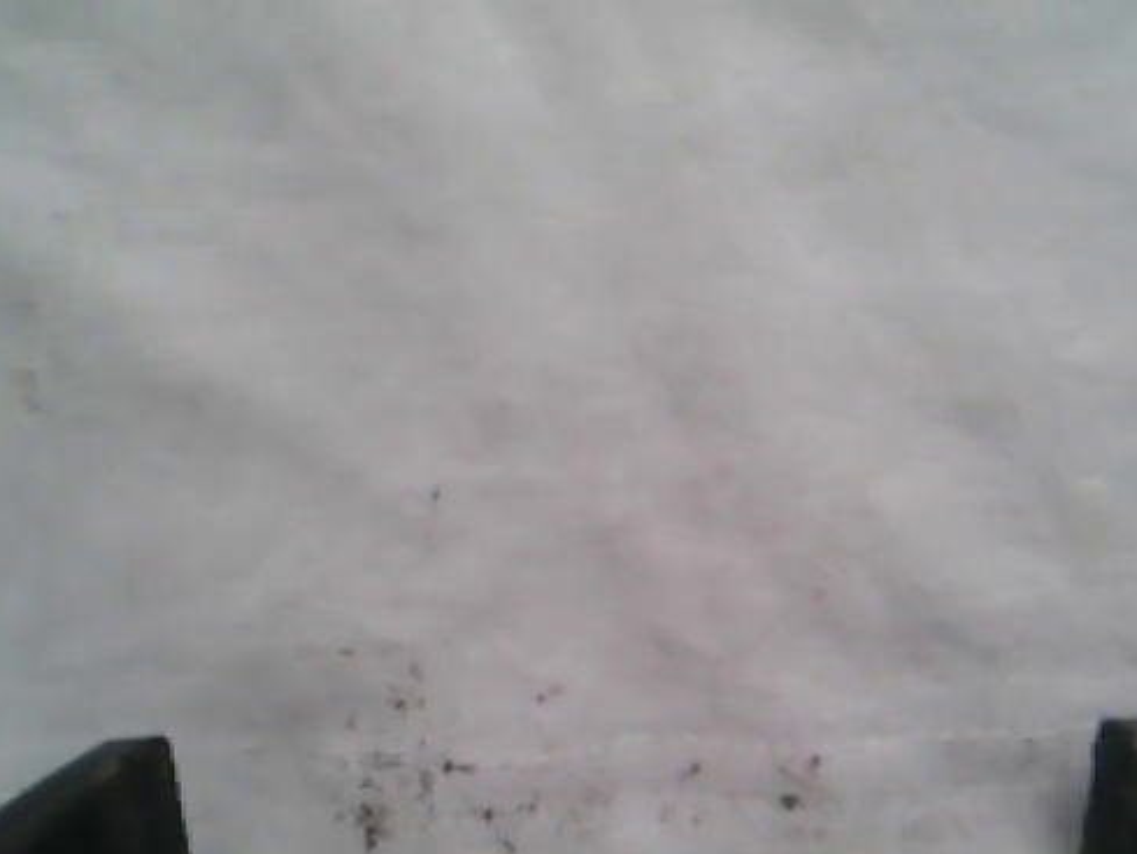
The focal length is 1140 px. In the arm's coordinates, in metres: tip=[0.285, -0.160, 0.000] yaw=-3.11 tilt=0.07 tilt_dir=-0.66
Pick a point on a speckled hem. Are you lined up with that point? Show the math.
Speckled hem: at (577, 815)
Going straight down, the gripper lands at: (639, 742)
Error right in the image ≈ -0.007 m
Error up in the image ≈ -0.009 m
Image right, in the arm's axes = (cos(yaw), sin(yaw)) = (cos(-3.11), sin(-3.11)) = (-1.000, -0.032)
Image up, in the arm's axes = (-sin(yaw), cos(yaw)) = (0.032, -1.000)
Move = error right × image right + error up × image up = -0.007 × (-1.000, -0.032) + (-0.009) × (0.032, -1.000) = (0.007, 0.009) m
New position = tip + move = (0.285, -0.160) + (0.007, 0.009) = (0.292, -0.151) m
Length of the move = √(0.007² + 0.009²) = 0.011 m
Lined up (within 0.02 m)? 0.011 < 0.02, so yes
